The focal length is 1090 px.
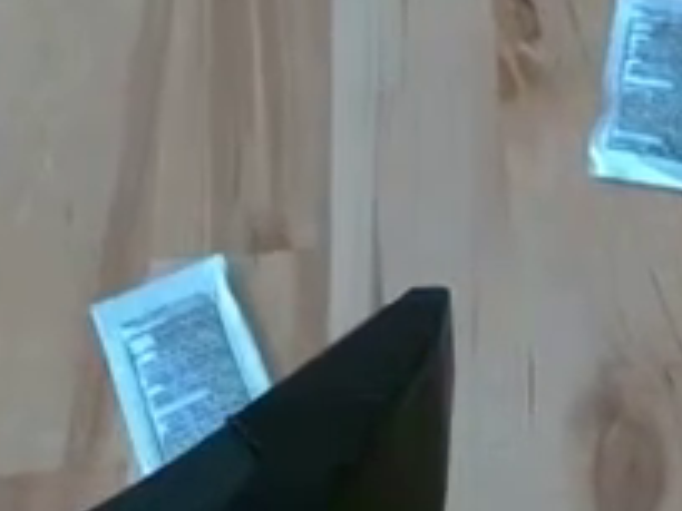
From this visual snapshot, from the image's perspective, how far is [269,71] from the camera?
29.5 centimetres

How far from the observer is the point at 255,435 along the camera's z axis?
0.250 ft

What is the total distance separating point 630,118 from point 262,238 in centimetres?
9.8

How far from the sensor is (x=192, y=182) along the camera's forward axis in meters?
0.28

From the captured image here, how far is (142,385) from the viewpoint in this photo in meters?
0.26

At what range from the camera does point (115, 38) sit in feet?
1.01

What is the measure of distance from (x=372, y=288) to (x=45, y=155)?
0.306 ft

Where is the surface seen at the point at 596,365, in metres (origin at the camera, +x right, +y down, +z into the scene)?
(0.059, 0.025, 0.246)

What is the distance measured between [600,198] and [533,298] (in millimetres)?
32

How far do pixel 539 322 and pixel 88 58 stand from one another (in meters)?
0.14

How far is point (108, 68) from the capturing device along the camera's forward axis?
0.30m

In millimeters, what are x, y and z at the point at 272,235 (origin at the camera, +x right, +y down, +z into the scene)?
(-16, -5, 274)

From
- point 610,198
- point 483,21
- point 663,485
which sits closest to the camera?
point 663,485

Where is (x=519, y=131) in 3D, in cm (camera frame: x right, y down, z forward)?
(4.6, -3.2, 27.6)

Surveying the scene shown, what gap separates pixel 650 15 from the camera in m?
0.29

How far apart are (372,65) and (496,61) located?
0.03 m

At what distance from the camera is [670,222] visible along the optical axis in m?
0.26

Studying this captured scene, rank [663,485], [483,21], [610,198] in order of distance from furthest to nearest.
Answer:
1. [483,21]
2. [610,198]
3. [663,485]

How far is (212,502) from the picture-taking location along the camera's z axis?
6.7cm

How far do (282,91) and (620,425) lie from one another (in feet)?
0.41

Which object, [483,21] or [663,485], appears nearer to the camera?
[663,485]
